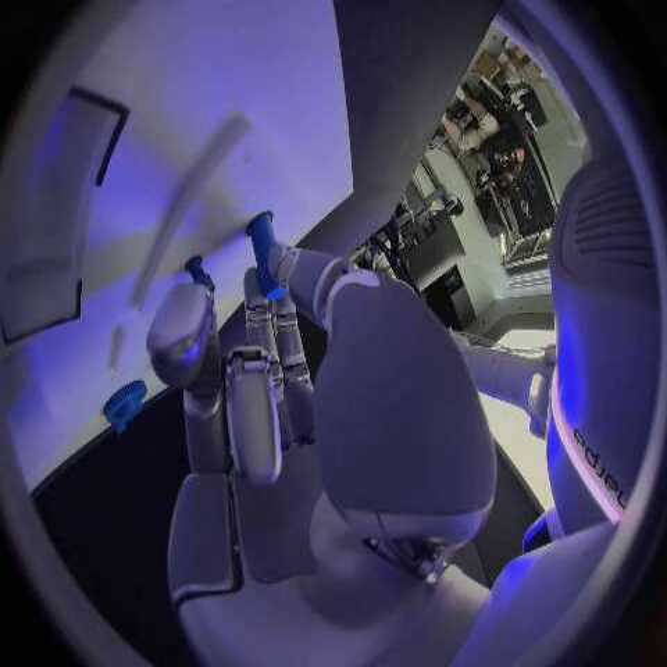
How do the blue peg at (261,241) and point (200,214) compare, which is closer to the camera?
point (200,214)
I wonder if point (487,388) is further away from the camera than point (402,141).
Yes
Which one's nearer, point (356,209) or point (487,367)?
point (356,209)
